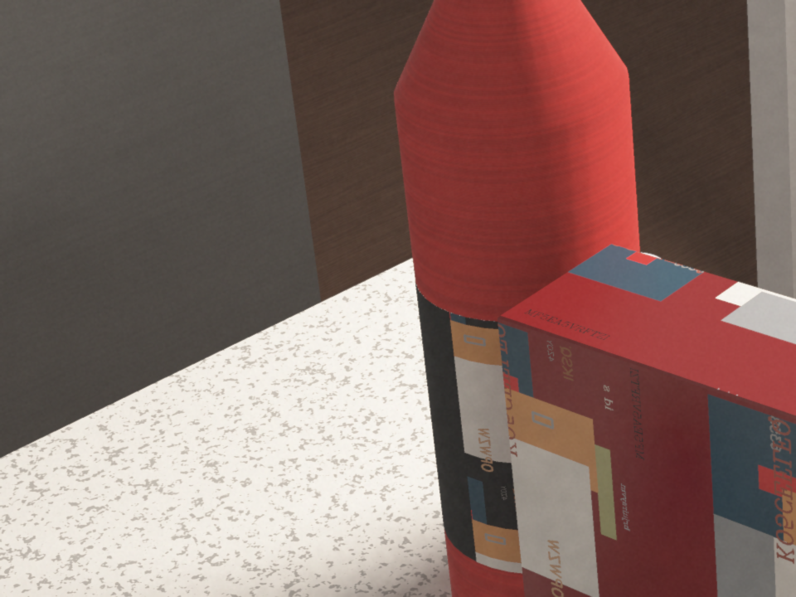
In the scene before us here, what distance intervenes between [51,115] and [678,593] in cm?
60.6

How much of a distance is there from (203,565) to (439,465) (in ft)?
0.472

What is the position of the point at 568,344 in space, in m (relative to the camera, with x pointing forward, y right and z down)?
(0.776, 0.057, 0.015)

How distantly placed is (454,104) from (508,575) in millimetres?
203

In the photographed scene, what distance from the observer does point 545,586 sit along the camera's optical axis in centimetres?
83.9

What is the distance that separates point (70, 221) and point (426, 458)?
0.328 meters

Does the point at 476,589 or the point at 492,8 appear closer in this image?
the point at 492,8

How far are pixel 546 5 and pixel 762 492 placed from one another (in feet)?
0.662

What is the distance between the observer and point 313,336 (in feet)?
3.930

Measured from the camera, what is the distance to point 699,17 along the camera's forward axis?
401.1cm

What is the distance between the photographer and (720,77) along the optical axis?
3.779 m

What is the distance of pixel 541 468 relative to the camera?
81.3 centimetres

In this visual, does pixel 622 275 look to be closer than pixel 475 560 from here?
Yes

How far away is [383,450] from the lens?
3.587ft

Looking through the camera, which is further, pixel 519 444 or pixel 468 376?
pixel 468 376

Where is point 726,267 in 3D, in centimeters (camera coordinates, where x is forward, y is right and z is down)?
(320.9, 45.3, -4.3)

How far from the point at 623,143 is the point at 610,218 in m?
0.028

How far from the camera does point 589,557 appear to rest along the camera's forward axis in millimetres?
815

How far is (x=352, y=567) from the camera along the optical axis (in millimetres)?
1012

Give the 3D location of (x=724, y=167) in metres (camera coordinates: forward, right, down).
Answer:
(3.484, 0.488, -0.195)

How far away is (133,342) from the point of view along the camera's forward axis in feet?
4.501
